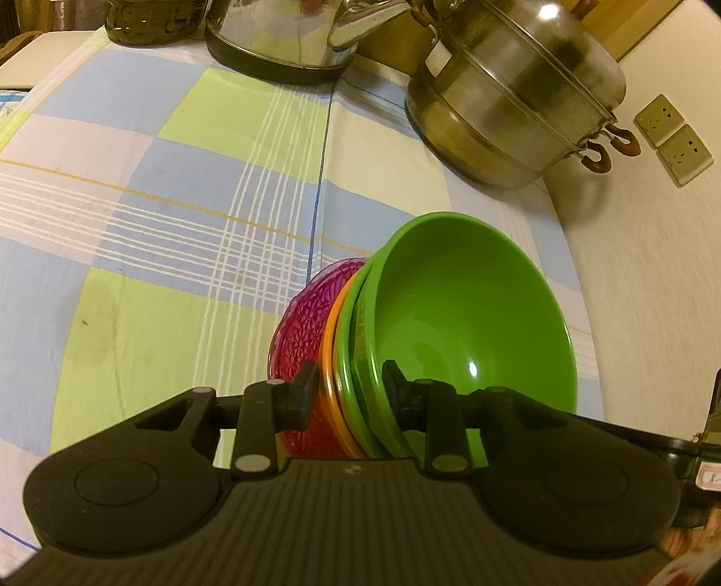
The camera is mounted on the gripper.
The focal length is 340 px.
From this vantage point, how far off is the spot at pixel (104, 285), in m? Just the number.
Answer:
0.199
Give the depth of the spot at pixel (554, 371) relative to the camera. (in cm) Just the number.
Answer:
17.1
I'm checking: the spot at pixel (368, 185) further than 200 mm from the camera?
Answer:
Yes
